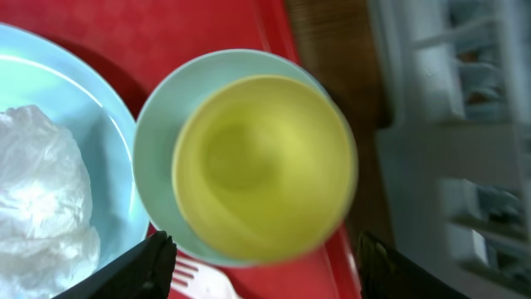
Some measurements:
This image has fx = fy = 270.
Question: how far is the green bowl at (221, 66) in front of gripper along the direction its pointing
Use centimeters.
Answer: 8.2 cm

Question: On the wrist camera, does the arm need to shift up or down to be pointed dead at the green bowl at (221, 66)?
Answer: Up

Question: With respect to the gripper, is the green bowl at (221, 66) located on the left or on the right?
Answer: Left

